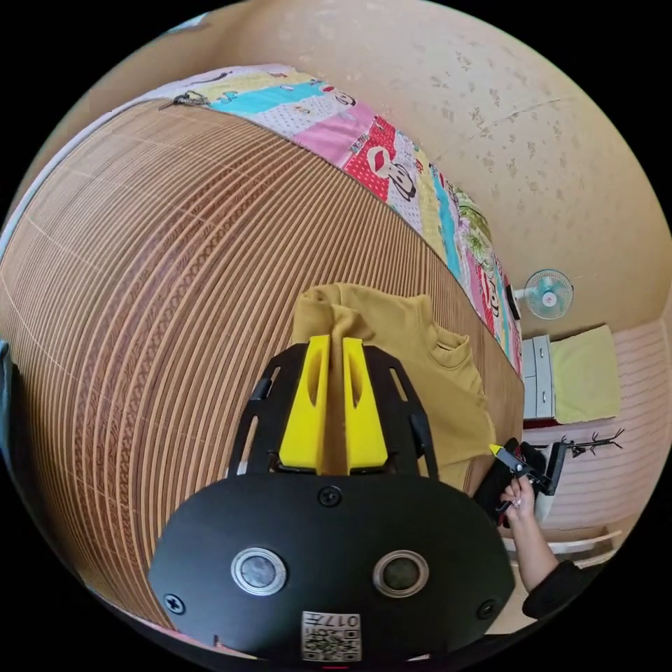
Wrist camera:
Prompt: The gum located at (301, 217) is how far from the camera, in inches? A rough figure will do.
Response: The camera can't see the gum from here.

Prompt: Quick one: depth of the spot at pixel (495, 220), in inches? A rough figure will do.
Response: 30 inches

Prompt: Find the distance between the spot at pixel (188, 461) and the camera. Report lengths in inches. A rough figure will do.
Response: 4 inches

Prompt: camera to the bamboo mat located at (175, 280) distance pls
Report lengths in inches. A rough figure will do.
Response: 5 inches

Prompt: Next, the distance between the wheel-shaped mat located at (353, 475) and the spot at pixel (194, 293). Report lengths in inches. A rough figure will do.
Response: I can't see the wheel-shaped mat here.

